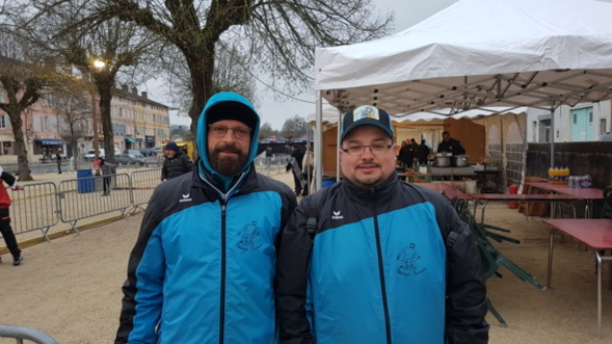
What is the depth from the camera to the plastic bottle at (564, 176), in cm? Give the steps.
Edges: (567, 167), (567, 184)
Physical span across the view ≈ 34.2 cm
Span in the image = 184 − 167 = 17 px
Focal length ≈ 440 px
Distance from the camera = focal length × physical span ÷ span in the image = 440 × 34.2 ÷ 17 = 885.2 cm
